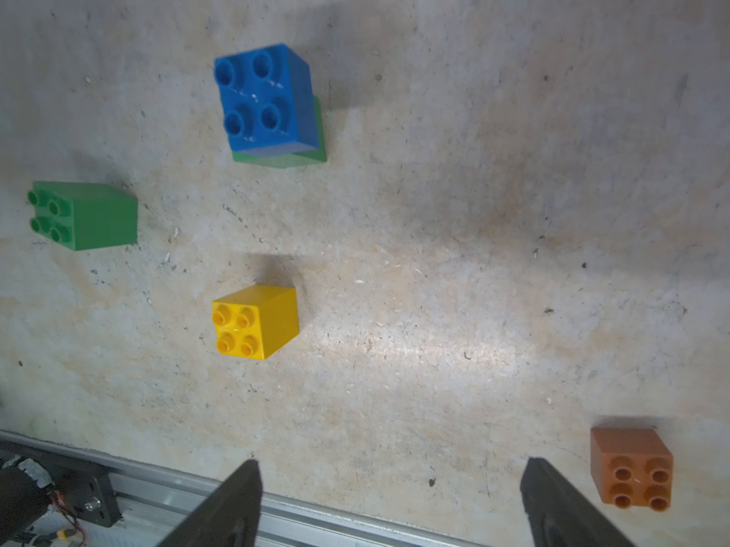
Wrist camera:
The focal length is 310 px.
Query: left or right of the gripper, the lone green brick? Answer in a sentence.
Result: It's left for the lone green brick.
Query: In the gripper's own coordinates, how far up or down is the lone green brick from its approach axis? Tell me briefly.
Result: Roughly 4.0 cm up.
Query: if the hand moves 30 cm straight ahead, does it still fall short of the lone green brick
True or false?
Result: false
